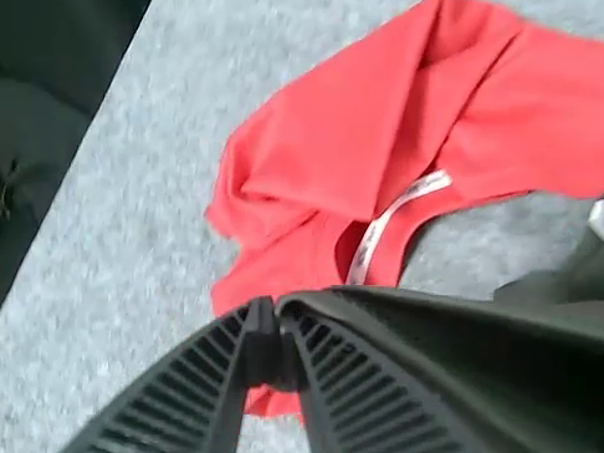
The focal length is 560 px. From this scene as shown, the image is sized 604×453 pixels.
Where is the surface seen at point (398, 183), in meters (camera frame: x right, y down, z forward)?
(0.048, -0.021, 0.275)

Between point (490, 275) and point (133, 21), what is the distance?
39.7 centimetres

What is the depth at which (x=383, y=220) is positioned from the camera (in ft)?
0.974

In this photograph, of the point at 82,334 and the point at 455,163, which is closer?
the point at 455,163

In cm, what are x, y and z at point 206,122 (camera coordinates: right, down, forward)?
(-6.6, -7.2, 38.9)

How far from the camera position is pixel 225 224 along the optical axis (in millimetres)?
315

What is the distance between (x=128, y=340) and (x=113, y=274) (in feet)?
0.159

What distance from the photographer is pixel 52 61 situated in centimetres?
63.7

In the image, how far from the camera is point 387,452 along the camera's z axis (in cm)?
8.5

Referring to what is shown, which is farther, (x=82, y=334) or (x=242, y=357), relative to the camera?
(x=82, y=334)

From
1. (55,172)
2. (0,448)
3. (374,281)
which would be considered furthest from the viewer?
(55,172)

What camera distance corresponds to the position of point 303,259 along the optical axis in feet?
0.963

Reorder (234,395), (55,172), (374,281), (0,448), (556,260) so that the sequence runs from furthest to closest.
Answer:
(55,172)
(0,448)
(374,281)
(556,260)
(234,395)

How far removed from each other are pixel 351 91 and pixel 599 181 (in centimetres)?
12.8

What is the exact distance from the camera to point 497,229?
0.934 ft

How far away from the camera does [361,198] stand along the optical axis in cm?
26.5

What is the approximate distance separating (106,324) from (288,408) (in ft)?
0.476

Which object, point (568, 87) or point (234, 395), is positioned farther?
point (568, 87)

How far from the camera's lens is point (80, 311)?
1.250ft

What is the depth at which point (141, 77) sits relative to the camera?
0.430m

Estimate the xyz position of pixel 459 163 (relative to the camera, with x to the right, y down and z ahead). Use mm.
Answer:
(80, -32, 285)

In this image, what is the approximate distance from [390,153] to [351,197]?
0.029 m
